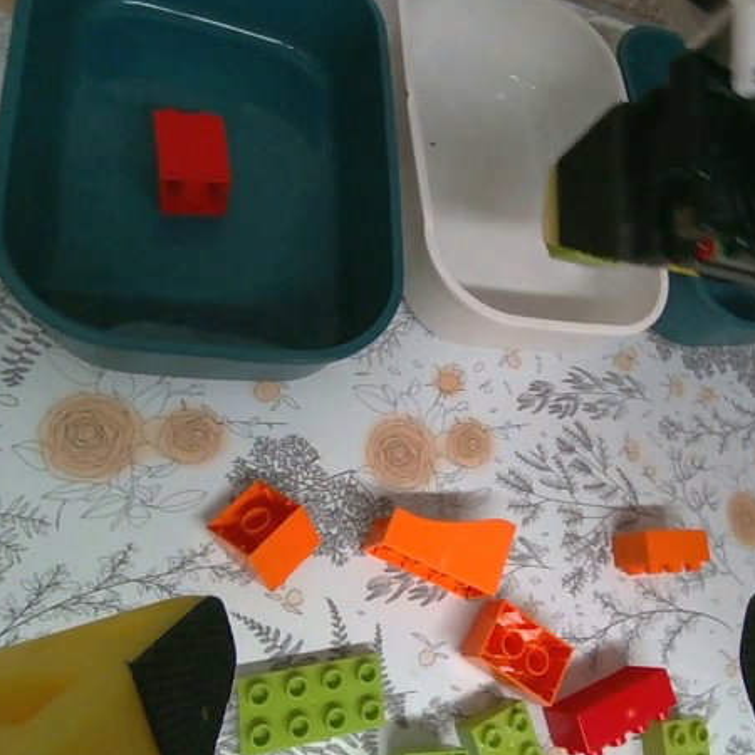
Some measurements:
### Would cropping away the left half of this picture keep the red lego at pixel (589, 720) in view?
yes

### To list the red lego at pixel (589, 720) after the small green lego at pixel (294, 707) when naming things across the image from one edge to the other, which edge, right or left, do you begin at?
left

